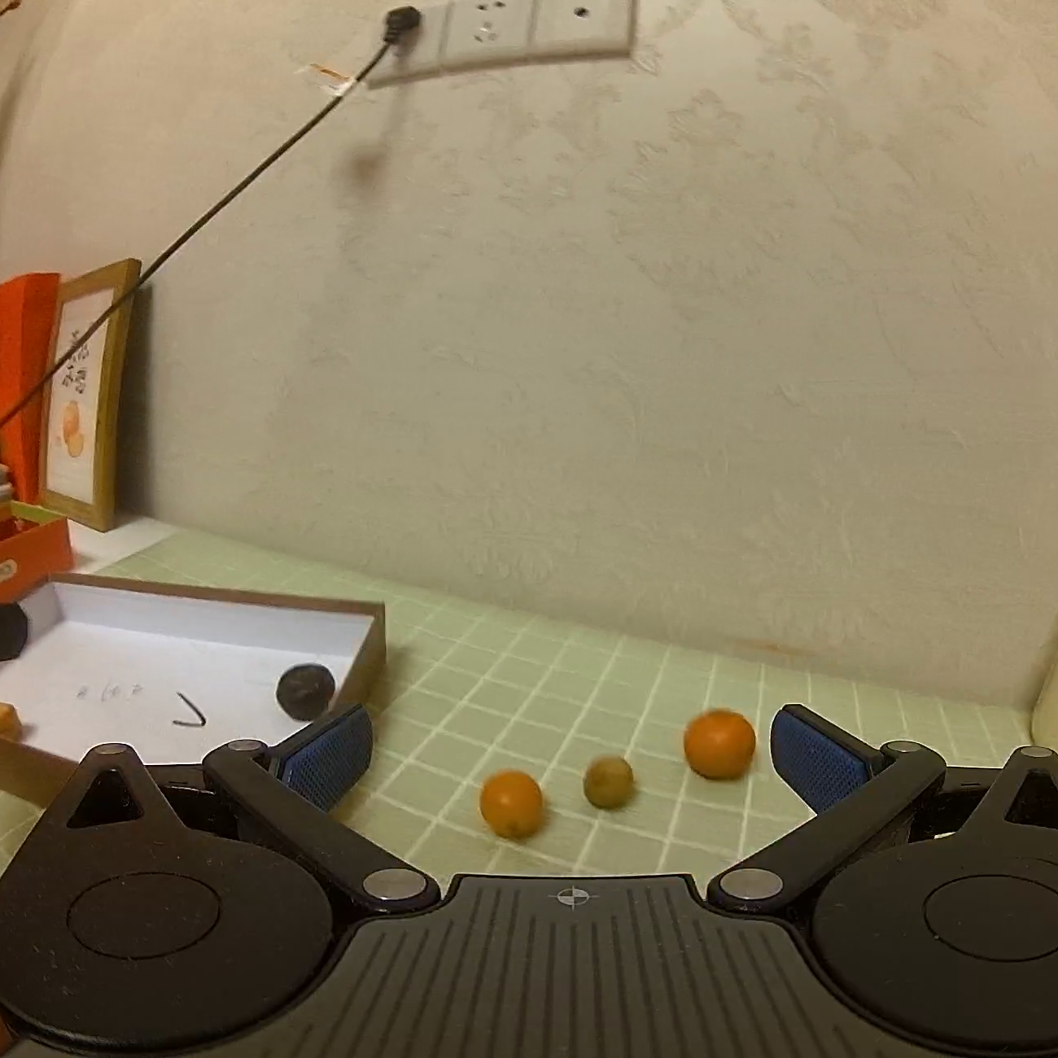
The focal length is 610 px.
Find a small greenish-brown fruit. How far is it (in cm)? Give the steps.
Pixel: (607, 781)
Endpoints: (582, 785), (635, 781)
Size in the image = √((635 − 582)² + (785 − 781)²) = 53 px
Real size ≈ 2.8 cm
Distance from the camera = focal length × real size / size in the image = 610 × 2.8 / 53 = 32.2 cm
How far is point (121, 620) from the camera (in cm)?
40.0
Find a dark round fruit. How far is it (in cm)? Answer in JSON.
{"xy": [303, 692], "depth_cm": 33.7}
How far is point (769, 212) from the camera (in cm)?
38.7
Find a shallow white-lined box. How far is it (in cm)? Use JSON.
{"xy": [167, 625], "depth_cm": 40.4}
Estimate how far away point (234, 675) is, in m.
0.377
